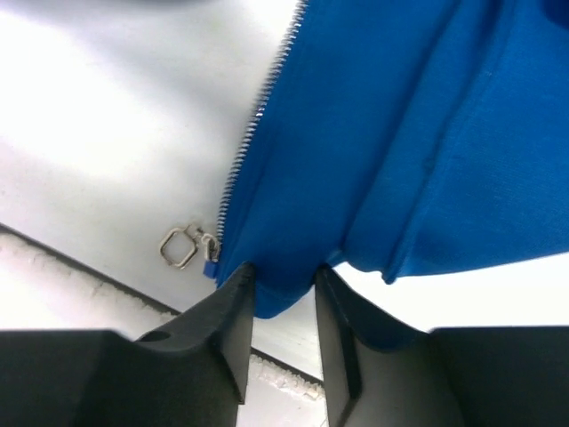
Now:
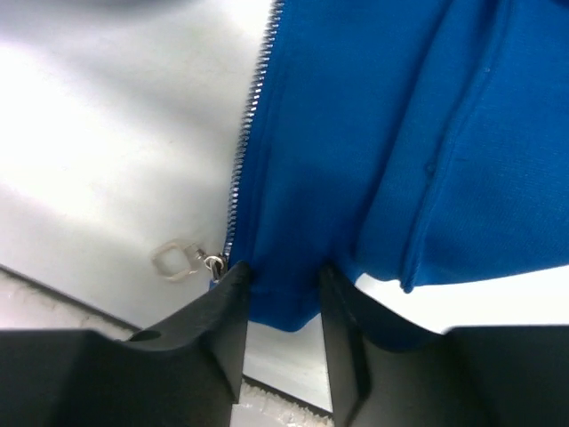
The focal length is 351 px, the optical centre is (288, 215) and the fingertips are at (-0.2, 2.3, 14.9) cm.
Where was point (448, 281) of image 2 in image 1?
[430, 272]
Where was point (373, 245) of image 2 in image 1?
[364, 239]
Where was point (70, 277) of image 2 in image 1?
[85, 246]
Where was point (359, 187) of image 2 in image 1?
[354, 182]
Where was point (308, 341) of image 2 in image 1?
[301, 314]
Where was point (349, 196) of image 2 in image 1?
[344, 191]
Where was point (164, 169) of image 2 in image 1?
[176, 151]
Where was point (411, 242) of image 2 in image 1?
[403, 237]
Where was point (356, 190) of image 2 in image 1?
[350, 186]
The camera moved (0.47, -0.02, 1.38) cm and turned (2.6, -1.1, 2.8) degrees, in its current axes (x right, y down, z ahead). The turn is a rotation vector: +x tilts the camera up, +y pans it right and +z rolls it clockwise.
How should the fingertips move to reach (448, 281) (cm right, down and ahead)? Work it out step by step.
Match in image 1: (430, 272)
Lens distortion: small
With the camera's turn undone = (430, 272) rotated by (-2.6, 1.1, -2.8) degrees = (442, 282)
Disparity in x = 442 - 448 = -6 px, too small to triangulate
Depth by eye ≈ 13.9 cm
Right of the camera = (x - centre x) × depth / focal length = (448 - 288) × 13.9 / 351 = 6.3 cm
Down from the camera = (y - centre y) × depth / focal length = (281 - 215) × 13.9 / 351 = 2.6 cm
Offset = (right, down, depth) - fingertips = (6.3, 2.6, 13.9) - (-0.2, 2.3, 14.9) = (6.5, 0.3, -1.0) cm
Between the fingers? no
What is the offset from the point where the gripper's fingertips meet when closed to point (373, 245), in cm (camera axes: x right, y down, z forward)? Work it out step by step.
Match in image 1: (364, 239)
Lens distortion: small
With the camera's turn undone = (364, 239) rotated by (-2.6, 1.1, -2.8) degrees = (373, 251)
Disparity in y = 251 - 245 = 6 px, too small to triangulate
Depth by eye ≈ 13.6 cm
Right of the camera = (x - centre x) × depth / focal length = (373 - 288) × 13.6 / 351 = 3.3 cm
Down from the camera = (y - centre y) × depth / focal length = (245 - 215) × 13.6 / 351 = 1.2 cm
Offset = (right, down, depth) - fingertips = (3.3, 1.2, 13.6) - (-0.2, 2.3, 14.9) = (3.5, -1.1, -1.3) cm
Between the fingers? maybe
